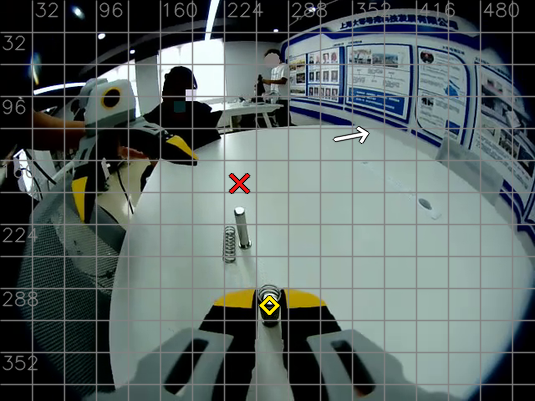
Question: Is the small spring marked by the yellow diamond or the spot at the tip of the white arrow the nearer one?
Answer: The small spring marked by the yellow diamond.

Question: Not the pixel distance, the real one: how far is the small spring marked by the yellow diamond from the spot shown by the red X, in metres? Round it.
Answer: Roughly 0.28m.

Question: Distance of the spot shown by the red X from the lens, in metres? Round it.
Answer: Roughly 0.36m.

